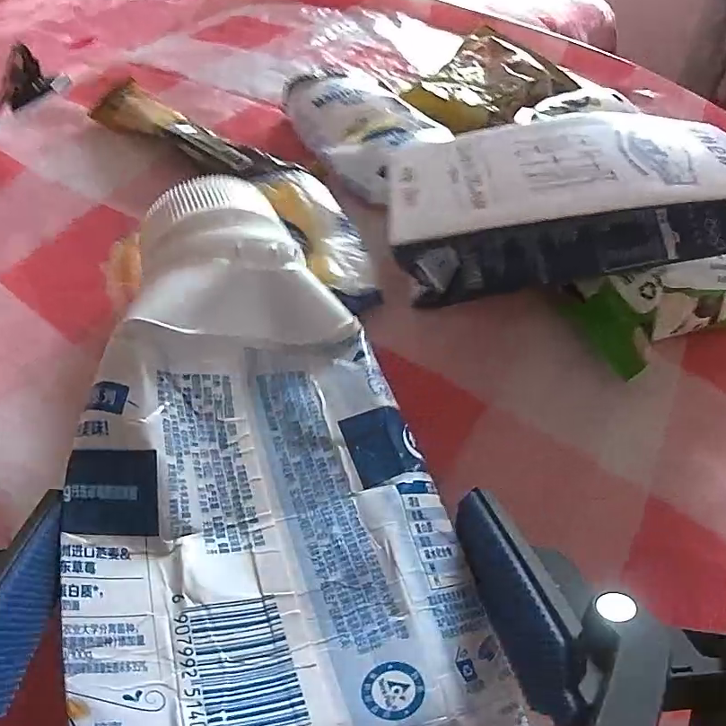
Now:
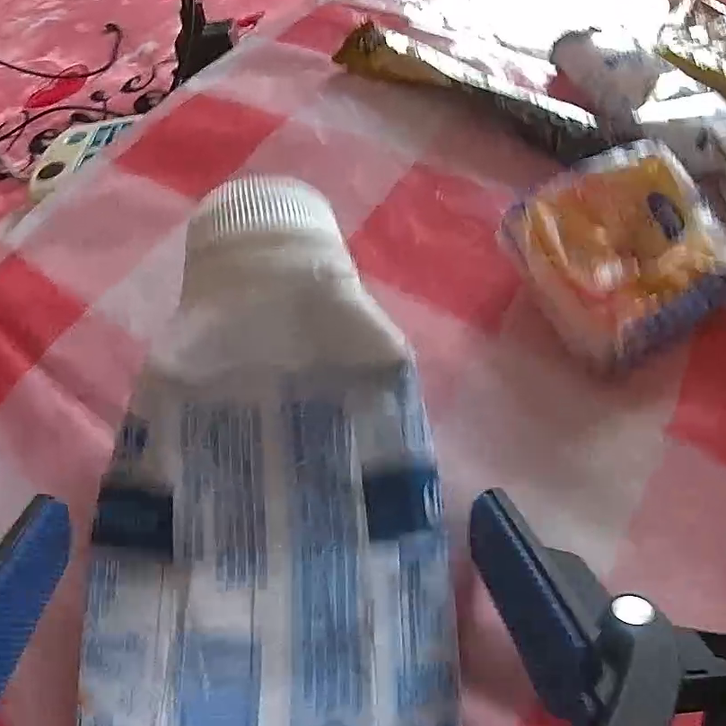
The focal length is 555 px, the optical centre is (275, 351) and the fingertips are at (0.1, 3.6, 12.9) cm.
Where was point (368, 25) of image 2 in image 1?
[128, 83]
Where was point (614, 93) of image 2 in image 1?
[314, 130]
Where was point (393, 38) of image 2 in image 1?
[138, 94]
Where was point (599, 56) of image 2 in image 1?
[312, 96]
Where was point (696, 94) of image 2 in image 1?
[428, 127]
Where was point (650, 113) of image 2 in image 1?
[350, 145]
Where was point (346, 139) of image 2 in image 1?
[57, 181]
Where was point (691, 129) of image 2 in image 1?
[380, 156]
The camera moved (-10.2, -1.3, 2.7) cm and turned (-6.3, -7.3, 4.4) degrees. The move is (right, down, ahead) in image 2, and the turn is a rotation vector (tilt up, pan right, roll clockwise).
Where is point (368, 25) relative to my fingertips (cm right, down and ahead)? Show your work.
Match in image 1: (128, 83)
Lens distortion: too large to triangulate
Depth ≈ 22.4 cm
Right of the camera ≈ 4.4 cm
Down from the camera ≈ -15.2 cm
Offset = (right, down, depth) - fingertips = (4.4, -15.2, 22.4) - (0.1, 3.6, 12.9) = (4.3, -18.8, 9.5) cm
If I closed now, would that point be between the fingertips? no
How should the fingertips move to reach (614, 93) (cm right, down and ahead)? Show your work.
Match in image 1: (314, 130)
Lens distortion: too large to triangulate
Depth ≈ 17.2 cm
Right of the camera ≈ 13.5 cm
Down from the camera ≈ -10.2 cm
Offset = (right, down, depth) - fingertips = (13.5, -10.2, 17.2) - (0.1, 3.6, 12.9) = (13.4, -13.8, 4.3) cm
If I closed now, would that point be between the fingertips? no
